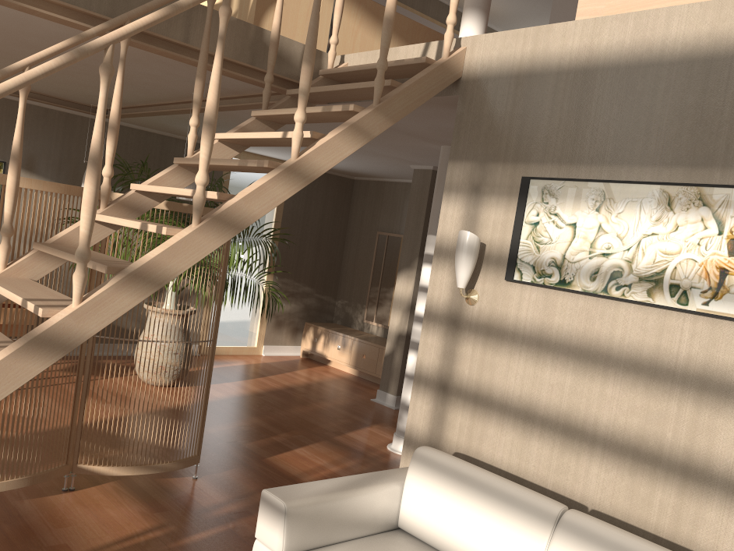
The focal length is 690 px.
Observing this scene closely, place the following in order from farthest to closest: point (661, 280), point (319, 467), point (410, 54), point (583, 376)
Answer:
point (319, 467), point (410, 54), point (583, 376), point (661, 280)

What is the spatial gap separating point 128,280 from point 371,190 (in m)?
6.56

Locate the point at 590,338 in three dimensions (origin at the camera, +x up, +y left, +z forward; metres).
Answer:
(-0.27, -0.94, 2.93)

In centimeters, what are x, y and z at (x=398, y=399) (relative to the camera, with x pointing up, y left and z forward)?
(-123, -31, 684)

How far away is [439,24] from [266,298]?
4.61m

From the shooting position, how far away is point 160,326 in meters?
6.14

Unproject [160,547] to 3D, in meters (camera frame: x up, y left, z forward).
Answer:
(-1.30, 0.99, 3.26)

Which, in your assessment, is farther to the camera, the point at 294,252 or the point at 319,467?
the point at 294,252

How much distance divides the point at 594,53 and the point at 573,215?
27.9 inches

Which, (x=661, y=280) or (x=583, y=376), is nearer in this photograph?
(x=661, y=280)

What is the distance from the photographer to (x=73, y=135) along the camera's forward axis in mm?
6668

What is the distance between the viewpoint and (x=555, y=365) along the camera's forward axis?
3.04m

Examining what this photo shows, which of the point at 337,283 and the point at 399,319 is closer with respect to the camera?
the point at 399,319

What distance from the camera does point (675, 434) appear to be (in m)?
2.64

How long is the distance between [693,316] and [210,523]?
255 centimetres

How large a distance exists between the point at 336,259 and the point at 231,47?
17.7ft

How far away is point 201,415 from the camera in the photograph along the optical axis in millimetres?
4156

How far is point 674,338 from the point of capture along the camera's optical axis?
2679 mm

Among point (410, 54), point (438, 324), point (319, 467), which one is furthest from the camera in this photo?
point (319, 467)

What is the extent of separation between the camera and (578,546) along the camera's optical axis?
2.40 m

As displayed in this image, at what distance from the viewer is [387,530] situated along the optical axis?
2935 mm

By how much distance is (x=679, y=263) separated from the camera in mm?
2674

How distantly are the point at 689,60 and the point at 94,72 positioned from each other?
3.92 meters
